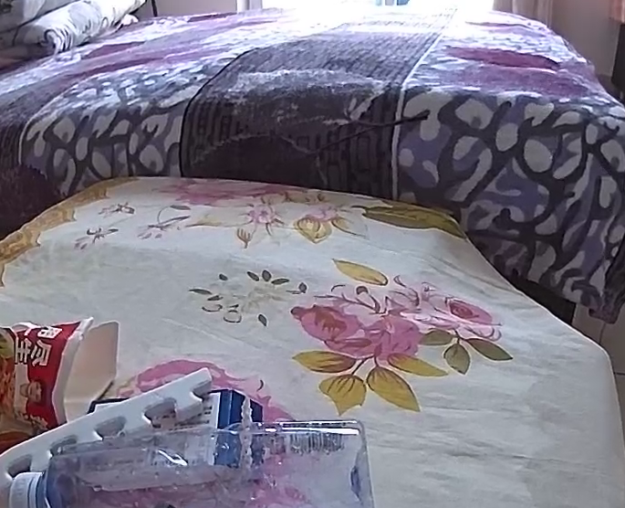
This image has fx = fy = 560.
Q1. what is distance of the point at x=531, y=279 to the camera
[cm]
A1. 59.0 centimeters

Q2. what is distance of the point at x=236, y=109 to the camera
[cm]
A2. 65.9 centimeters

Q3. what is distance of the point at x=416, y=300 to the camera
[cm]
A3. 41.1 centimeters

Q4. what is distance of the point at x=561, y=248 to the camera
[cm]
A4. 55.5 centimeters

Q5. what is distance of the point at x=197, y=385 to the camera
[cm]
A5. 30.6 centimeters

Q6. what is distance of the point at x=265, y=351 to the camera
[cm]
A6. 37.1 centimeters

